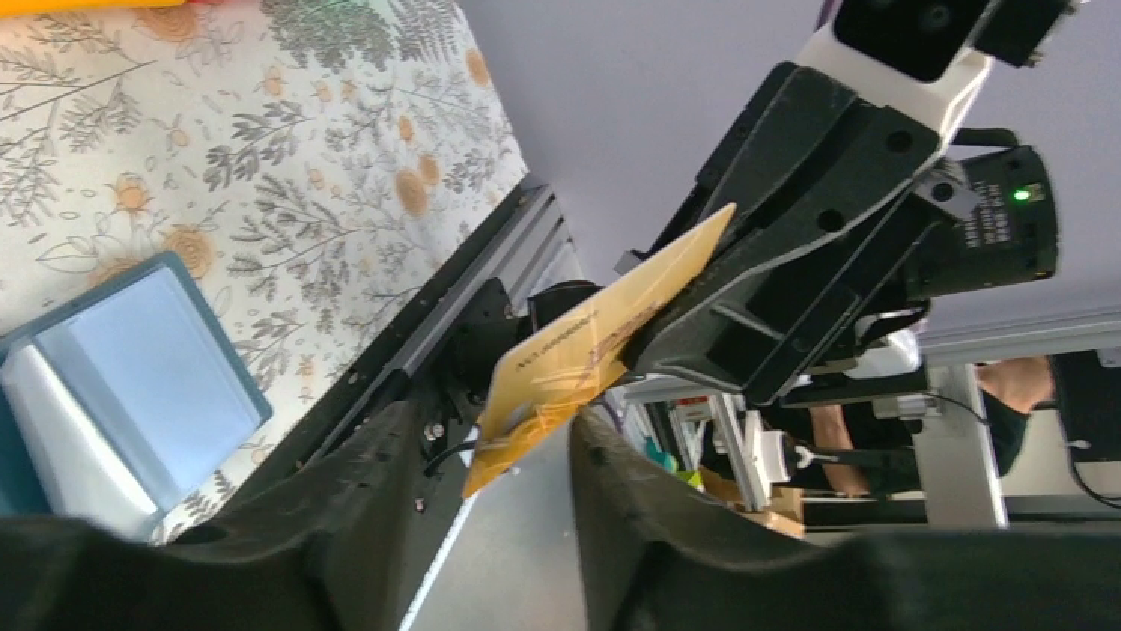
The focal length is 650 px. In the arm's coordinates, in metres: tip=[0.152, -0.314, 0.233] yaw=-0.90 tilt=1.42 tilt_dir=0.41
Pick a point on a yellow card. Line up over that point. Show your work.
Yellow card: pixel (560, 366)
Where the gripper would land: (490, 416)
Gap right in the image ≈ 0.004 m
Gap up in the image ≈ 0.010 m
Image right, in the arm's axes = (cos(yaw), sin(yaw)) = (cos(-0.90), sin(-0.90)) = (0.622, -0.783)
Image up, in the arm's axes = (-sin(yaw), cos(yaw)) = (0.783, 0.622)
Move = gap right × image right + gap up × image up = 0.004 × (0.622, -0.783) + 0.010 × (0.783, 0.622) = (0.010, 0.003) m
Target = tip + move = (0.152, -0.314) + (0.010, 0.003) = (0.162, -0.311) m
Distance to move = √(0.010² + 0.003²) = 0.010 m
Lined up before the move (within 0.02 m)? 0.010 < 0.02, so yes
